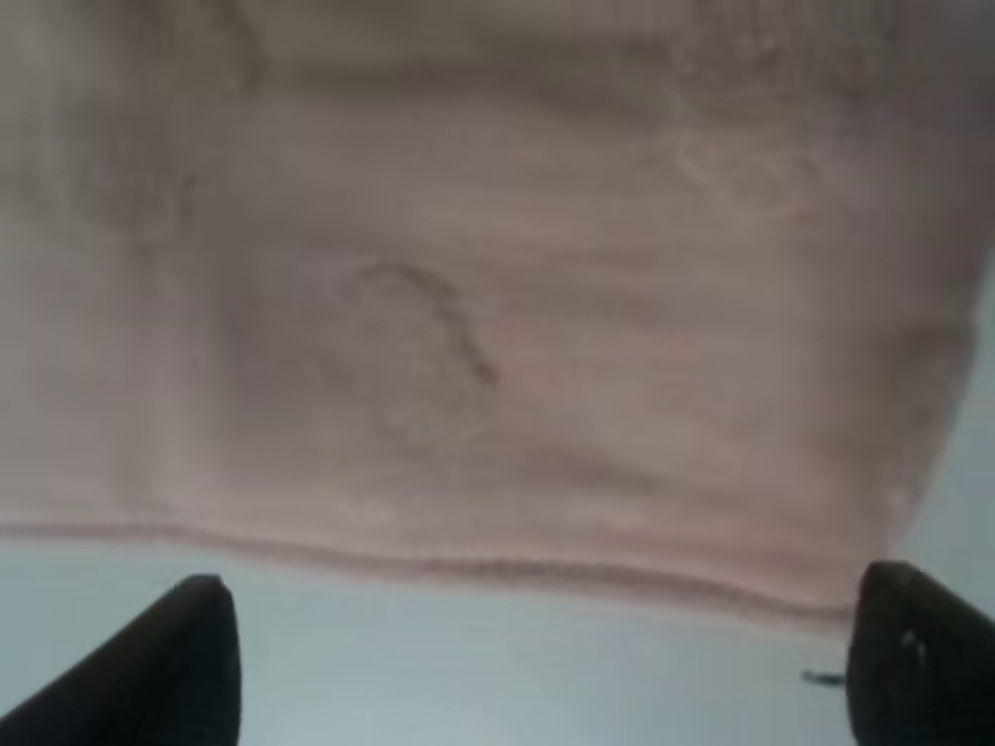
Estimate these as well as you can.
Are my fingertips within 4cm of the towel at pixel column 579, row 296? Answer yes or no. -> no
